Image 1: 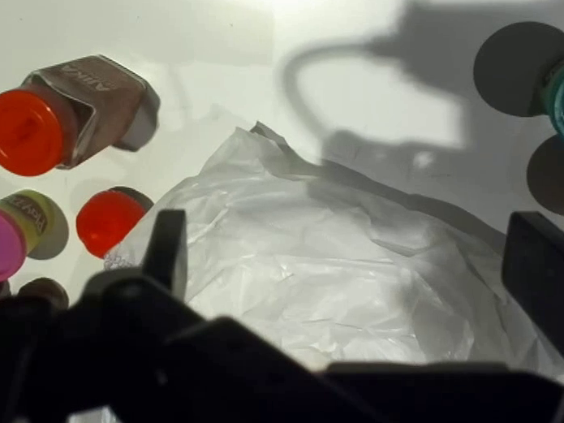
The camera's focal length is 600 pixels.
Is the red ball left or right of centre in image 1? left
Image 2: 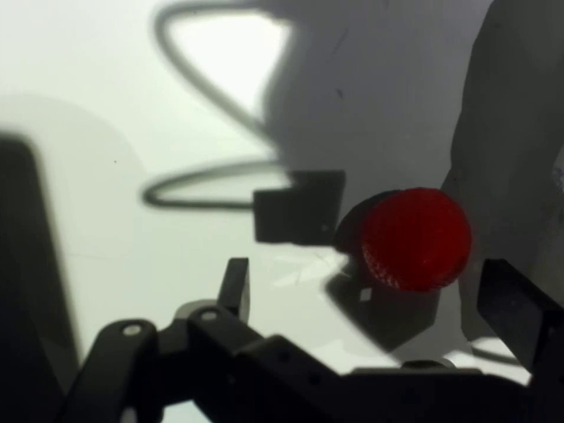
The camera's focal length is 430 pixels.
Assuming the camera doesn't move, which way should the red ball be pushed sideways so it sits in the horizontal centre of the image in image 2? left
